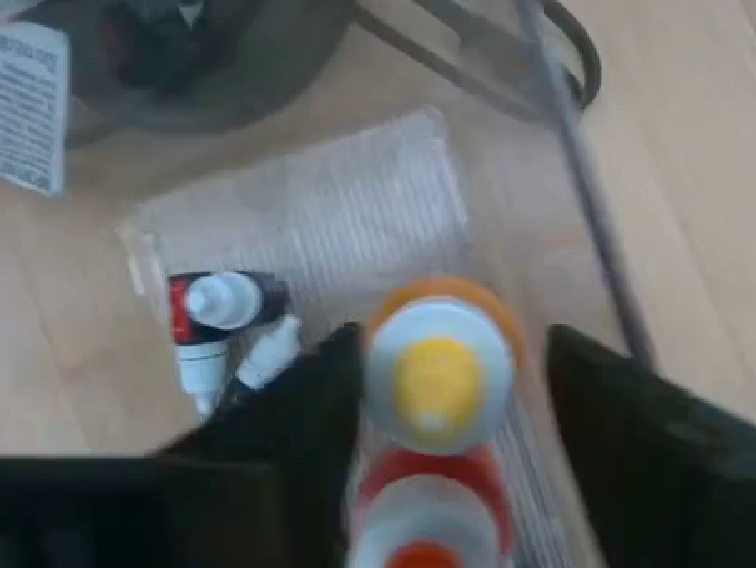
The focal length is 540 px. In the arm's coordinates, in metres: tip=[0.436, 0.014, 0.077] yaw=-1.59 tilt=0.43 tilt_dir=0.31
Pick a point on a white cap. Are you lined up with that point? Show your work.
White cap: pixel (222, 299)
Spot straight below the gripper: (458, 358)
Error right in the image ≈ -0.063 m
Error up in the image ≈ 0.012 m
Image right, in the arm's axes = (cos(yaw), sin(yaw)) = (cos(-1.59), sin(-1.59)) = (-0.019, -1.000)
Image up, in the arm's axes = (-sin(yaw), cos(yaw)) = (1.000, -0.019)
Move = error right * image right + error up * image up = -0.063 * (-0.019, -1.000) + 0.012 * (1.000, -0.019) = (0.013, 0.063) m
New position = tip + move = (0.436, 0.014) + (0.013, 0.063) = (0.449, 0.077) m
Distance to move = sqrt(0.013^2 + 0.063^2) = 0.064 m
Lined up (within 0.02 m)? 0.064 >= 0.02, so no
